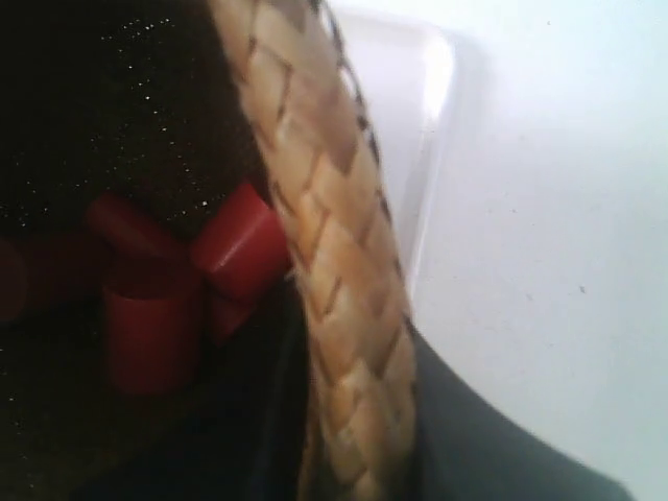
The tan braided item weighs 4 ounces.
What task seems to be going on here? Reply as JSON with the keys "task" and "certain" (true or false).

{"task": "possibly handling a braided, woven-looking strip or handle", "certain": false}

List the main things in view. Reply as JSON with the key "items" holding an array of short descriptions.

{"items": ["tan braided strip or handle", "red cylindrical pieces", "white tray-like rim with a rounded corner", "dark speckled surface", "white surface"]}

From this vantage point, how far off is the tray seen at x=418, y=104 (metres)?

0.315

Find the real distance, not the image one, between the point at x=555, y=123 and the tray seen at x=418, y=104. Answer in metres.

0.083

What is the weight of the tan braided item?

4 ounces

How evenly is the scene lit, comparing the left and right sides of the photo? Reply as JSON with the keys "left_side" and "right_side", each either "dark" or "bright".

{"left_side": "dark", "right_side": "bright"}

